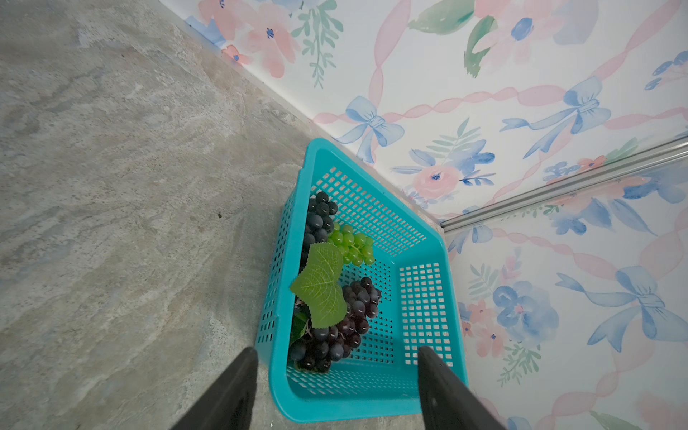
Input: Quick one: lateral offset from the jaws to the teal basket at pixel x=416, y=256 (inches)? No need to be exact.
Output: 6 in to the right.
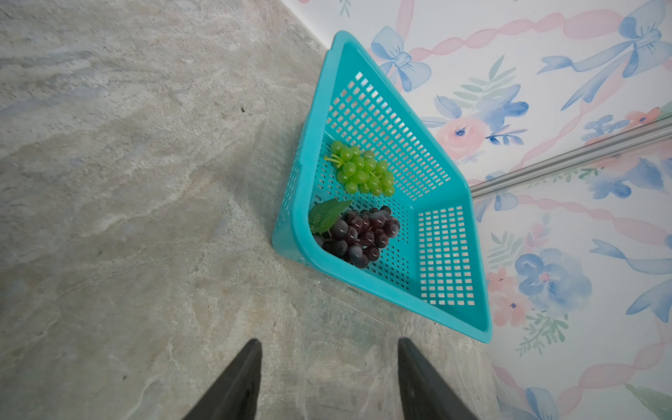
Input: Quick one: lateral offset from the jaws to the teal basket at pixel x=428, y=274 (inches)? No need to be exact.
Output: 7 in to the right.
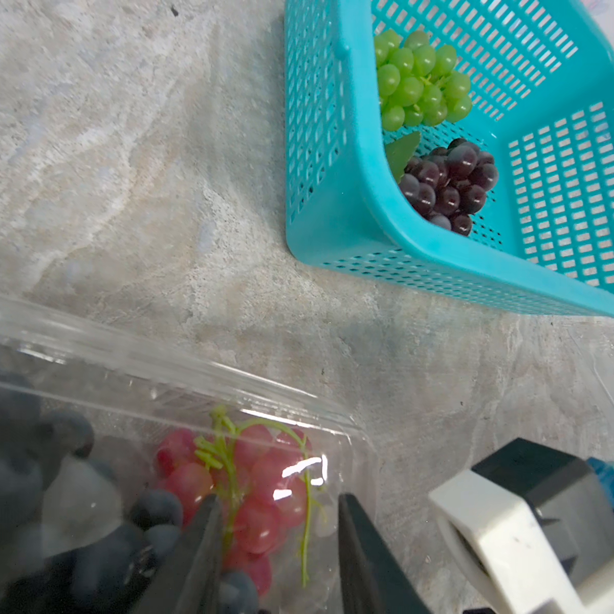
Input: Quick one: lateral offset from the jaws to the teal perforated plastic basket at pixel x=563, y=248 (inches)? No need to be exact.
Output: 11 in to the right.
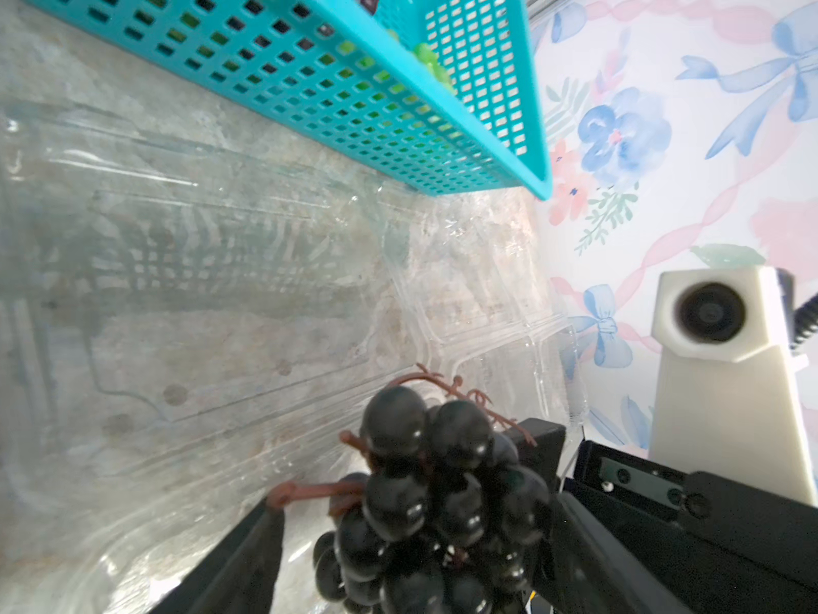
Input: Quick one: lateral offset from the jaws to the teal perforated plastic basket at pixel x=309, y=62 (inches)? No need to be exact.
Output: 2 in to the left.
